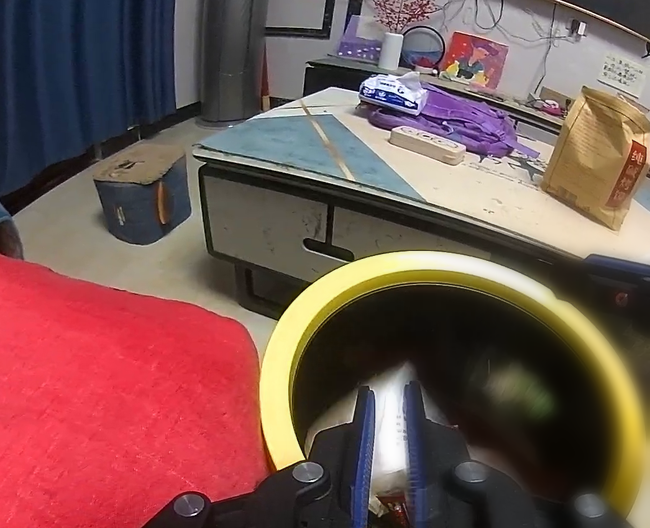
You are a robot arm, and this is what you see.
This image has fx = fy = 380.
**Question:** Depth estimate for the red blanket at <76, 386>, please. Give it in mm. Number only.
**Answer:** 127

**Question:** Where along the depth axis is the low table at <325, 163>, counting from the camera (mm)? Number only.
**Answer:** 679

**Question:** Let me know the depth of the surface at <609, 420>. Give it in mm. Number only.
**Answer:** 203

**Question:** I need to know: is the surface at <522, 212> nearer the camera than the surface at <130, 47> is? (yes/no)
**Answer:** yes

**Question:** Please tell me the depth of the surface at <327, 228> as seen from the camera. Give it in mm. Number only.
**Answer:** 700

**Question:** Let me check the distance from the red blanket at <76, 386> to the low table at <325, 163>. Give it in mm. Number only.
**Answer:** 606

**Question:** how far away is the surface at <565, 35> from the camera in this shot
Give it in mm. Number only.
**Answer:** 1366

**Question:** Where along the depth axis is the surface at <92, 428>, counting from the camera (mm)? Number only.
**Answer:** 114

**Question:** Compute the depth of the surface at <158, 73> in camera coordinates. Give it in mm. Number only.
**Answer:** 1792

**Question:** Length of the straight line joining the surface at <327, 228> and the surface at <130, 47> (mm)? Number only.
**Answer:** 1735

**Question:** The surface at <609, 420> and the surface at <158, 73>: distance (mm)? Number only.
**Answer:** 2288

